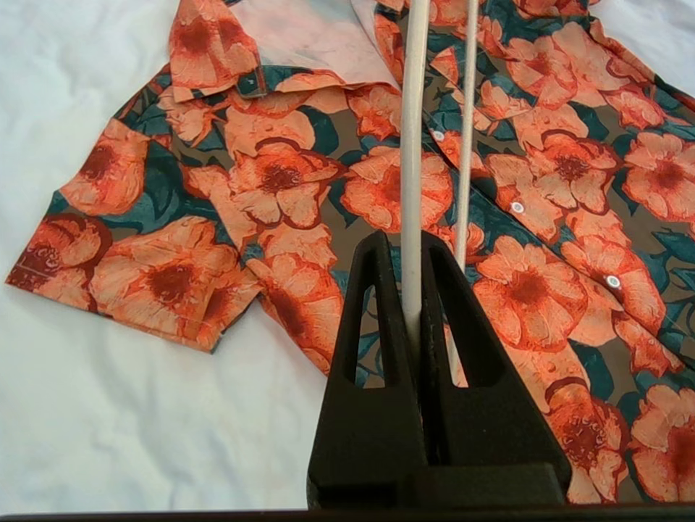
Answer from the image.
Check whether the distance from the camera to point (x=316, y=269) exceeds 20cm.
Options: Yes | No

Yes

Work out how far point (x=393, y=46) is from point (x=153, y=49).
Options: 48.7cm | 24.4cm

24.4cm

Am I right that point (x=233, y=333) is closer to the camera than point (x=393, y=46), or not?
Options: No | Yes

Yes

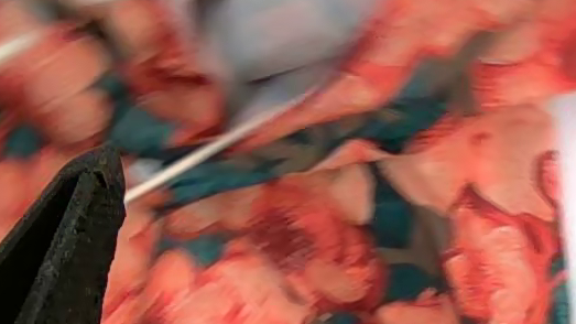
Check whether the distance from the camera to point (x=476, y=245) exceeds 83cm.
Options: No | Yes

No

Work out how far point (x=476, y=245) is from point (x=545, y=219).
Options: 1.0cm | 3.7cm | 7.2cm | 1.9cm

3.7cm

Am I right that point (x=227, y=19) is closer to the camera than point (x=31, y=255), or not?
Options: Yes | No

No

